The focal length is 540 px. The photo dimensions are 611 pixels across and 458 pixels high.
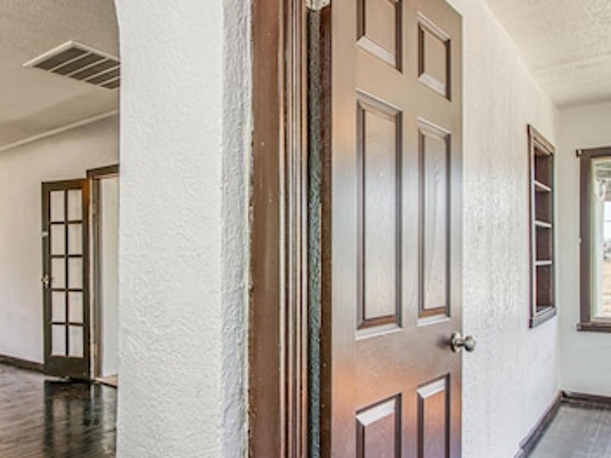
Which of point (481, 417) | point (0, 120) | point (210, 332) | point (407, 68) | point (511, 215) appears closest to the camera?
point (210, 332)

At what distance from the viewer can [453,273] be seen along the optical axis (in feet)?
6.53

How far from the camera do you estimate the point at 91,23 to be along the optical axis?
2971 mm

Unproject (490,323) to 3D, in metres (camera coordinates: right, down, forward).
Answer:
(0.94, 0.50, 2.87)

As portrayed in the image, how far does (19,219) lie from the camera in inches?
237

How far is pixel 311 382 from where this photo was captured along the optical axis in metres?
1.33

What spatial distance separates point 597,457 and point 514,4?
111 inches

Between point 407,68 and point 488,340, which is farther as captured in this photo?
point 488,340

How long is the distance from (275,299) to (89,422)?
3.41 meters

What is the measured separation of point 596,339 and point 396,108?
13.6 ft

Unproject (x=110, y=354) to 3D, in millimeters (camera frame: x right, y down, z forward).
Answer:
(-2030, 1306, 5287)

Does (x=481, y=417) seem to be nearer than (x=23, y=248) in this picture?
Yes

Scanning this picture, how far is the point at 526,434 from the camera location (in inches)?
144

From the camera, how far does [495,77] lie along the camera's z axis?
10.2 feet

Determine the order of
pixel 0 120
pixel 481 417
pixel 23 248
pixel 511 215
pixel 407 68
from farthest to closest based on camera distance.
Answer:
1. pixel 23 248
2. pixel 0 120
3. pixel 511 215
4. pixel 481 417
5. pixel 407 68

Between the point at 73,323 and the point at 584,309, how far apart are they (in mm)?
4819

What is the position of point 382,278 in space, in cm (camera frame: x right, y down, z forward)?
(22, 15, 157)

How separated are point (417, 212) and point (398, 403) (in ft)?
1.96

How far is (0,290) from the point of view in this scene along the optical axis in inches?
243

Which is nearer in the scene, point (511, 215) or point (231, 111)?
point (231, 111)

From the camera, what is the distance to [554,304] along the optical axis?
4820mm

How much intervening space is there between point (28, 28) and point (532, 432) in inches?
162

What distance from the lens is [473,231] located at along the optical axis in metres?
2.65
